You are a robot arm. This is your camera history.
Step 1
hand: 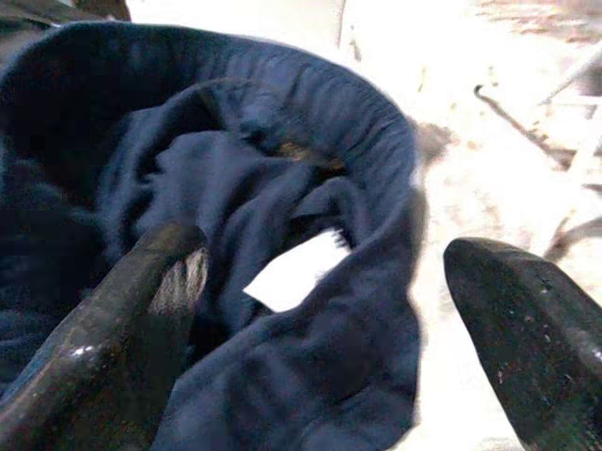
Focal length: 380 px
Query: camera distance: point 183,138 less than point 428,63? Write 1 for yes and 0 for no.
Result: 1
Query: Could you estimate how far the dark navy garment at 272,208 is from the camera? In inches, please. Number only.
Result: 6.5
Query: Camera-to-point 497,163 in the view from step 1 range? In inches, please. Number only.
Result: 34.5
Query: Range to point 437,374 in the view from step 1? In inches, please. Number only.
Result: 26.5
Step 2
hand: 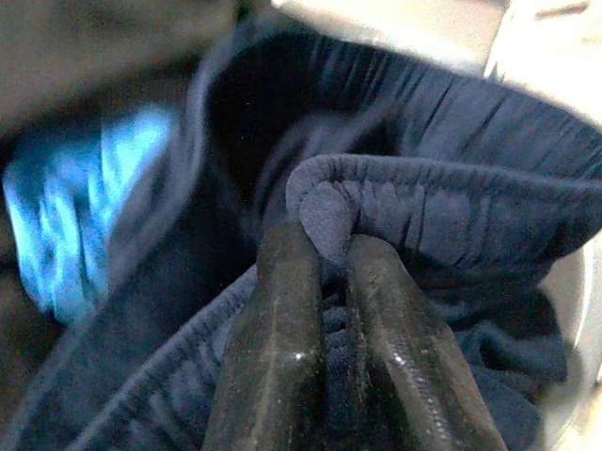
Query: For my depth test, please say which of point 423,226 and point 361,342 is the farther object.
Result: point 423,226
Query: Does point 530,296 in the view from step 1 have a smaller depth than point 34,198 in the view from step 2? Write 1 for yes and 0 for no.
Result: 1
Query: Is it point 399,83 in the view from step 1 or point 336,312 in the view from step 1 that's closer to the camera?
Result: point 336,312 in the view from step 1
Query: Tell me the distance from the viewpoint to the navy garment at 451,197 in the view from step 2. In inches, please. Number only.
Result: 4.0
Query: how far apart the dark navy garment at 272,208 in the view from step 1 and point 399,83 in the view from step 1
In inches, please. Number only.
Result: 39.2
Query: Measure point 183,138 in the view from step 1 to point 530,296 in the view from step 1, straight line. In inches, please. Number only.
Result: 6.5
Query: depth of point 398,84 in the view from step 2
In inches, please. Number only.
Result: 6.1
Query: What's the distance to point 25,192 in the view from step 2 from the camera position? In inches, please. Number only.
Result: 6.3
